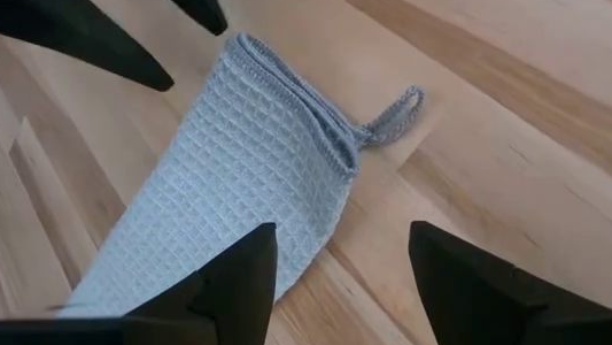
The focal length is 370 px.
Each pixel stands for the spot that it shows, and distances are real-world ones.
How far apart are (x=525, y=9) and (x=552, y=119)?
40 mm

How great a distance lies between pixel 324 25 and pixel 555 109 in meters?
0.101

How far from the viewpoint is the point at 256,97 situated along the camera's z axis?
163mm

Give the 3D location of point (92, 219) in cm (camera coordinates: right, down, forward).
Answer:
(-15.0, 3.3, 26.6)

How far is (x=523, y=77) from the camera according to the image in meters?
0.126

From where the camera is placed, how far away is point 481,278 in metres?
0.069

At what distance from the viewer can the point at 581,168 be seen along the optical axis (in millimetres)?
115

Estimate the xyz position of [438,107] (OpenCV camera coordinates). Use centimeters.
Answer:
(5.1, -2.5, 14.2)

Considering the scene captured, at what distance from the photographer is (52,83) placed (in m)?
0.313

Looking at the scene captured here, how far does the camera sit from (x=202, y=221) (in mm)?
189

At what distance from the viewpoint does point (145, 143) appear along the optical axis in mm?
236

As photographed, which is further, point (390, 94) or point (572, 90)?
point (390, 94)

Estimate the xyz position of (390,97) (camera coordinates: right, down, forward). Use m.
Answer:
(0.035, -0.031, 0.152)

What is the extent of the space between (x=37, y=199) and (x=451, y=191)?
1.080ft

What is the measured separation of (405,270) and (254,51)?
0.109 meters

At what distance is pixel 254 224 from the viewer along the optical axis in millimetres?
172

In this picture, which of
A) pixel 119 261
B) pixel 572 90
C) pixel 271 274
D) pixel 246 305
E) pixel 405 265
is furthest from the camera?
pixel 119 261

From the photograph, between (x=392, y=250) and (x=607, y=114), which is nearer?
(x=607, y=114)

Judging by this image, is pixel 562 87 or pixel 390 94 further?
pixel 390 94

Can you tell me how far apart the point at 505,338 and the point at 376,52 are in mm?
124

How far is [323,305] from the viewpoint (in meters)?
0.161

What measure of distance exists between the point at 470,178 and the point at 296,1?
117 millimetres

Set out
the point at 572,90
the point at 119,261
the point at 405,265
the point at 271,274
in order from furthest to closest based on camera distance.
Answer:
the point at 119,261, the point at 405,265, the point at 572,90, the point at 271,274
